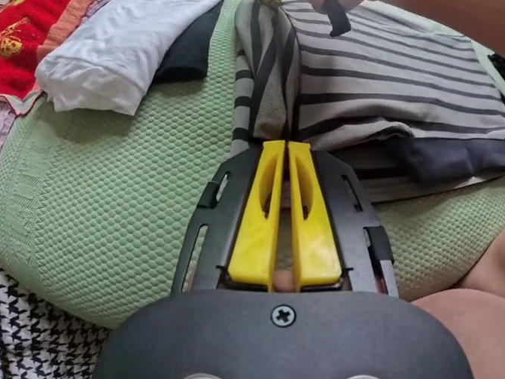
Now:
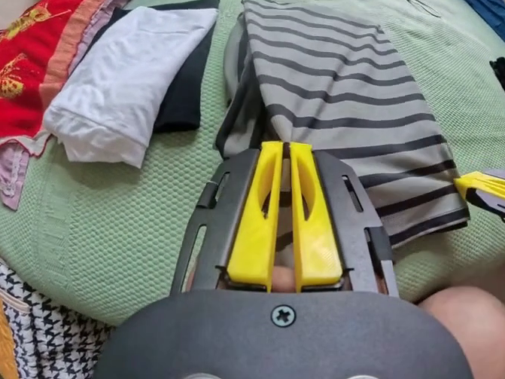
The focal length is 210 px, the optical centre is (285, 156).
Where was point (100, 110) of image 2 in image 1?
[99, 53]
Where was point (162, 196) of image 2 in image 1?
[156, 148]
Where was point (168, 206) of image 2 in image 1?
[161, 159]
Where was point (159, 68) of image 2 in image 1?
[168, 20]
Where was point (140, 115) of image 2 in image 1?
[142, 58]
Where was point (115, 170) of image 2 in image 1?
[104, 122]
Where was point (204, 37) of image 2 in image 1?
[214, 6]
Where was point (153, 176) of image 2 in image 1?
[147, 127]
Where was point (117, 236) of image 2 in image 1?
[94, 195]
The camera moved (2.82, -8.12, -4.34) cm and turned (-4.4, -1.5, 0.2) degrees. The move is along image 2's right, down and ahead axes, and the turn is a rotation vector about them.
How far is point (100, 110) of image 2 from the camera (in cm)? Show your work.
Match in image 1: (99, 53)
Lens distortion: too large to triangulate
Depth ≈ 23.0 cm
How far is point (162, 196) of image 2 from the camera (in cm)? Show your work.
Match in image 1: (156, 148)
Lens distortion: too large to triangulate
Depth ≈ 26.1 cm
